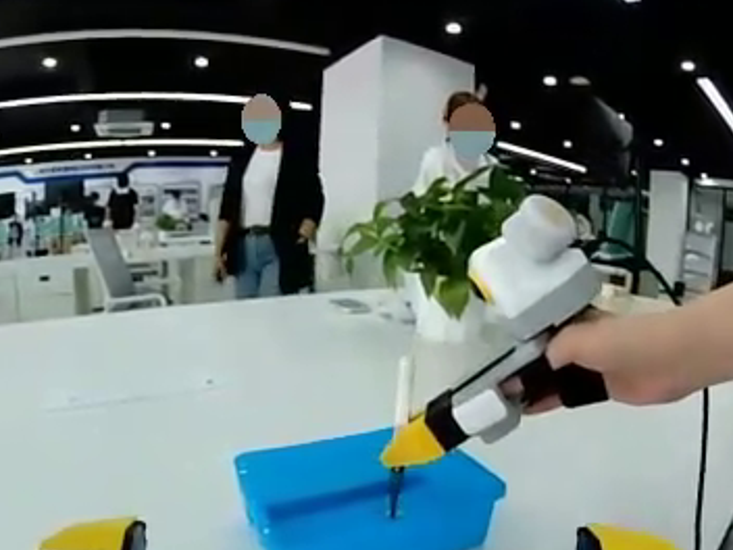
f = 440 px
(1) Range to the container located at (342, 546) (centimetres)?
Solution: 21.6
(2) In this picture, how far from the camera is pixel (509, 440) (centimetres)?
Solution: 44.1
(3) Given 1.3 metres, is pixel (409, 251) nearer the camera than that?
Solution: Yes.
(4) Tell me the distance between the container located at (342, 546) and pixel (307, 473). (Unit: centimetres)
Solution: 11.3
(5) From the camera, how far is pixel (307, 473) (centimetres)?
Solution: 32.4
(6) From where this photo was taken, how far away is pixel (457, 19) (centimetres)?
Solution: 295.6
